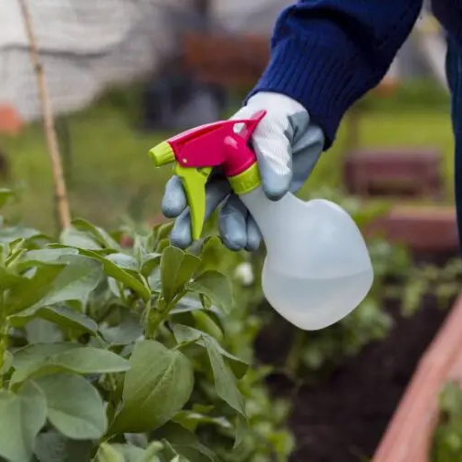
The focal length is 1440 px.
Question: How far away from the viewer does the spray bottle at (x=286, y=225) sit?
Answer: 1.23 m.

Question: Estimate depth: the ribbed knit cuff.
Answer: 1.30 m.

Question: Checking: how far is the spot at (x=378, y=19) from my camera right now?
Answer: 1.32 m.

